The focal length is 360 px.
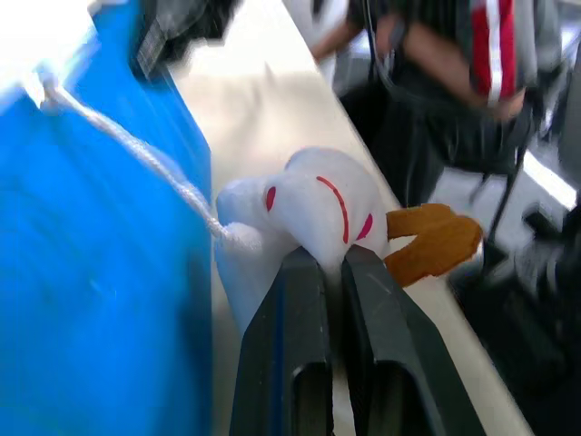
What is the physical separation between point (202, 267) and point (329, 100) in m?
0.207

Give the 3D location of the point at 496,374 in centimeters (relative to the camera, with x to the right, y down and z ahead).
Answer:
(7.8, 6.0, 13.6)

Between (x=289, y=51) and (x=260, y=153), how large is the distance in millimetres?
210

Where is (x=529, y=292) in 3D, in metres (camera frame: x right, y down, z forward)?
(0.171, 0.054, 0.257)

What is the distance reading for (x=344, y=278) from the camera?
7.4 cm

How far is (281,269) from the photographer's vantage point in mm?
75

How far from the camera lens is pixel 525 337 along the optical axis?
0.246 metres

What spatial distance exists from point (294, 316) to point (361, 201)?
1.66 inches

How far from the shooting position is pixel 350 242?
0.085 metres

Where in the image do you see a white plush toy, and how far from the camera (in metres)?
[309, 205], 0.084 metres

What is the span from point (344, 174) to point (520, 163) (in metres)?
0.961

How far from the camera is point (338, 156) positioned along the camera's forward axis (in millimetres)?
107

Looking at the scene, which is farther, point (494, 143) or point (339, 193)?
point (494, 143)

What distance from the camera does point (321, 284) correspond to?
70mm

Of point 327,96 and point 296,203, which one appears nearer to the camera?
point 296,203

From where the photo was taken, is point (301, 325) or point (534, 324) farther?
point (534, 324)

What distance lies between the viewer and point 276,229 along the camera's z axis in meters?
0.095

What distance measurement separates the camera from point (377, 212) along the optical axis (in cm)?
10.1

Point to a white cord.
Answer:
(137, 150)
